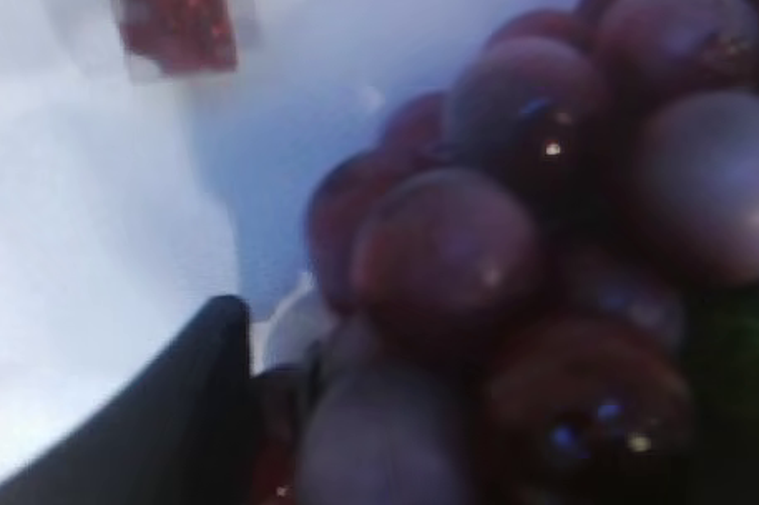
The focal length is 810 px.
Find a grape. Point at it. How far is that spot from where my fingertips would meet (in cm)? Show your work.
Where the fingertips would meet: at (401, 354), depth ≈ 12.0 cm
Grape: at (729, 173), depth ≈ 7.8 cm
Forward = object depth - fingertip depth = 7.8 - 12.0 = -4.2 cm
Right of the fingertips ≈ 3.0 cm
Down from the fingertips ≈ -2.9 cm
Total distance = sqrt(forward^2 + right^2 + down^2) = sqrt((-4.2)^2 + 3.0^2 + (-2.9)^2) = 5.9 cm
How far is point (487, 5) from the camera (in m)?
0.117
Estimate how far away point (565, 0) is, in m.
0.119
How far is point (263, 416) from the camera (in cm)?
10.1
